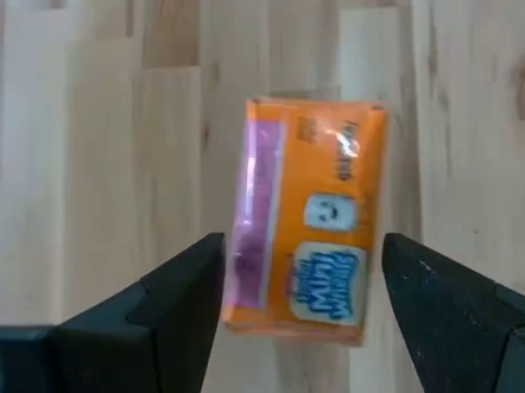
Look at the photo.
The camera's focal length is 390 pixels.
> If you measured the orange cereal box with a tape, what would you get along its longest side? Roughly is fine. Tell me briefly.
Around 7 centimeters, longest side.
> will need to grip the orange cereal box, how wide is it
Roughly is fine. Tell me briefly.
Looks like 4 centimeters.
